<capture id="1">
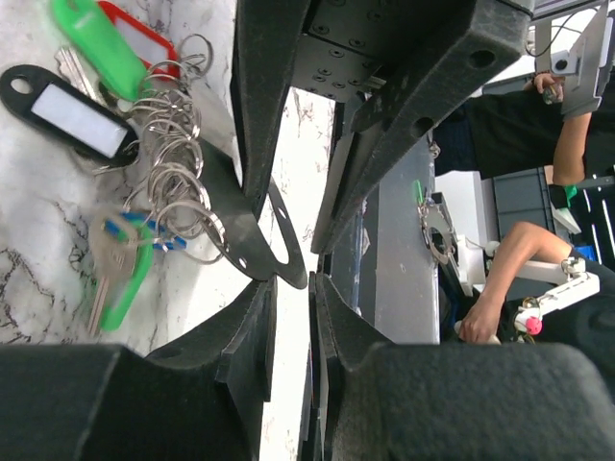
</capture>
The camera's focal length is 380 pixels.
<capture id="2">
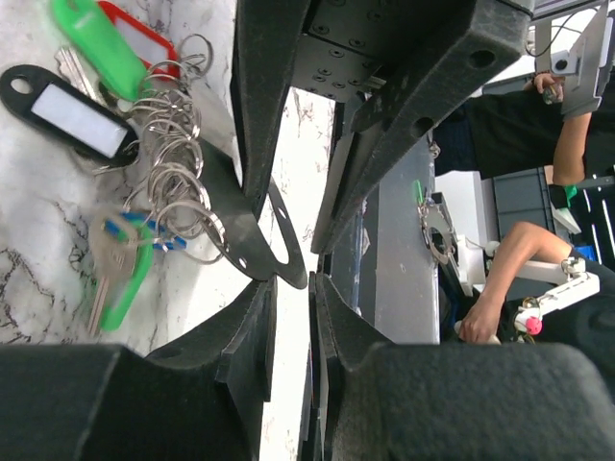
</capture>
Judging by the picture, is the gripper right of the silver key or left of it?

right

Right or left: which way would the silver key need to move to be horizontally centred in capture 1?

right

